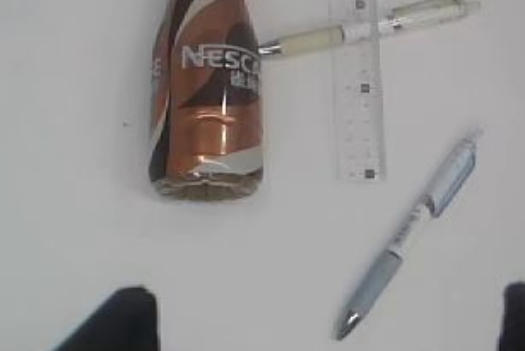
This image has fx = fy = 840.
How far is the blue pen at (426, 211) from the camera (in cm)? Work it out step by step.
Real span: about 14.6 cm
Edges: (337, 337), (480, 136)
Apparent span = sqrt((480 - 337)^2 + (337 - 136)^2) = 247 px
Depth = focal length * real span / apparent span = 840 * 14.6 / 247 = 49.7 cm
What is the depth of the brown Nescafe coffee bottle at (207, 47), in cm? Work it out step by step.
Real span: about 5.2 cm
Edges: (154, 47), (257, 47)
Apparent span = 257 - 154 = 103 px
Depth = focal length * real span / apparent span = 840 * 5.2 / 103 = 42.4 cm
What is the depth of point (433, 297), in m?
0.467
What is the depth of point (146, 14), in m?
0.471
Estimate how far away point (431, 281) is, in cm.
46.9
